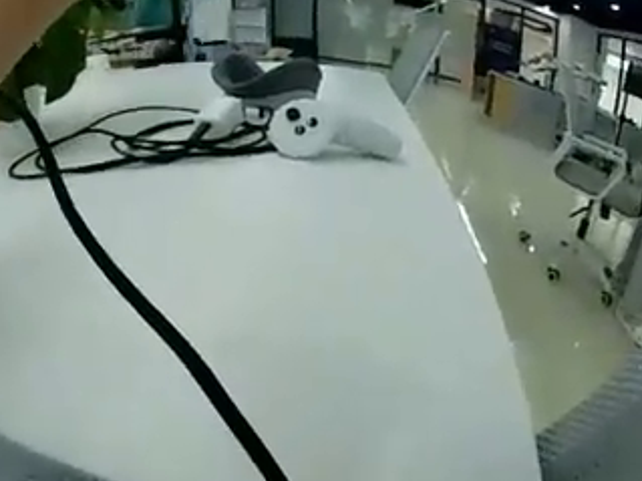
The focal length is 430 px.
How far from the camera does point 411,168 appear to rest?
45.3 centimetres

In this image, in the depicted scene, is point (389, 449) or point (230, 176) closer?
point (389, 449)

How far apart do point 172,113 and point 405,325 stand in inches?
20.29

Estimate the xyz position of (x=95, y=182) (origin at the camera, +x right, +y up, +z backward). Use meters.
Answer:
(-0.200, 0.062, -0.351)

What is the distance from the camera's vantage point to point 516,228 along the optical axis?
2.336 meters

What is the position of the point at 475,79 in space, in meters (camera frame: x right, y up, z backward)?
(2.304, 2.384, -5.596)

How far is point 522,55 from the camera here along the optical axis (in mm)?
5172

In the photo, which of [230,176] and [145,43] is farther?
[145,43]

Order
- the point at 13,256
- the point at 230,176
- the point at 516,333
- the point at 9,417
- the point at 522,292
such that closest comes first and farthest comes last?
the point at 9,417
the point at 13,256
the point at 230,176
the point at 516,333
the point at 522,292

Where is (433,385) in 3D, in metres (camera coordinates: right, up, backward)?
(0.053, -0.061, -0.180)

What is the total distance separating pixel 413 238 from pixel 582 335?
1678 mm

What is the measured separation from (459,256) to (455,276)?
1.16 inches

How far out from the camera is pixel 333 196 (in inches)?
13.92

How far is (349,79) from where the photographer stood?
3.650ft

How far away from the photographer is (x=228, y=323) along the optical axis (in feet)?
0.651

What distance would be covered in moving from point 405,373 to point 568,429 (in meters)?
0.085

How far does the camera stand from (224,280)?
0.230 m

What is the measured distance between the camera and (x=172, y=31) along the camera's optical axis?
1541 millimetres

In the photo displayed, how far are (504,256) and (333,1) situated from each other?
4.918m

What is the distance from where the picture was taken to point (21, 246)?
247mm

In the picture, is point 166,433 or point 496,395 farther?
point 496,395

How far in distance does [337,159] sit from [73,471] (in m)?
0.379

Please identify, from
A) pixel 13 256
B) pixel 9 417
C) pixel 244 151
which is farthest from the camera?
pixel 244 151
